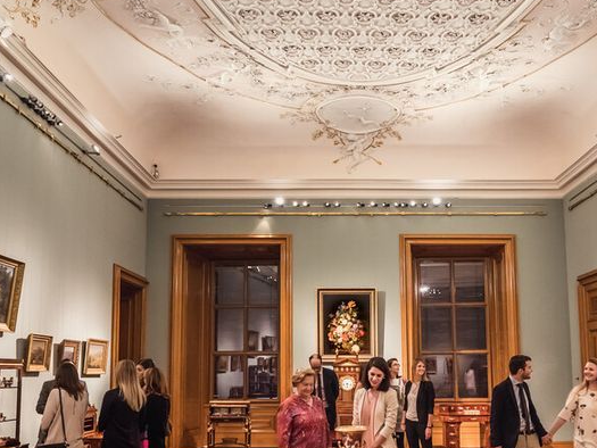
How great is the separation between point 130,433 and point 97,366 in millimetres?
3836

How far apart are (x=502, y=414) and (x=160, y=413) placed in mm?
2778

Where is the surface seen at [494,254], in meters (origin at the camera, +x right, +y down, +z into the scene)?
(3.41, 0.52, 11.64)

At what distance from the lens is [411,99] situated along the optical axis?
9.53 m

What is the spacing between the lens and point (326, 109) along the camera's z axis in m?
9.93

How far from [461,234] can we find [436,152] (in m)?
1.42

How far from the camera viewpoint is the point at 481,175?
11181 millimetres

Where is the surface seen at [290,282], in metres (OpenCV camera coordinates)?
(-0.10, 0.96, 11.17)

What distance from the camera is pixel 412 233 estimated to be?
1121 centimetres

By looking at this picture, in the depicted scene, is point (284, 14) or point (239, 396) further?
point (239, 396)

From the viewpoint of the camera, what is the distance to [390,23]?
291 inches

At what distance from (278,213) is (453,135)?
3.09 m

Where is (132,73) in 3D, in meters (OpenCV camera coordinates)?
(-2.02, -1.85, 8.94)

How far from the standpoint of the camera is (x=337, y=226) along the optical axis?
11.3 metres

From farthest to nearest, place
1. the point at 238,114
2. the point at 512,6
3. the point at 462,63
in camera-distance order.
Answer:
the point at 238,114
the point at 462,63
the point at 512,6

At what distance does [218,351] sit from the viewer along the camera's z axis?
474 inches

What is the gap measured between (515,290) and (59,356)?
6877mm

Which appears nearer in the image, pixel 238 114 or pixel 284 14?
pixel 284 14

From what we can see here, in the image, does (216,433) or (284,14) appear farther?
(216,433)

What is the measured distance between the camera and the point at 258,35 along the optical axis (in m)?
7.84

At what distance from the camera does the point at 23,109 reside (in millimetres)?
7163

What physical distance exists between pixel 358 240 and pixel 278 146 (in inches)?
79.8

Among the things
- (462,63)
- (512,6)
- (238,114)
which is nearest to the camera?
(512,6)
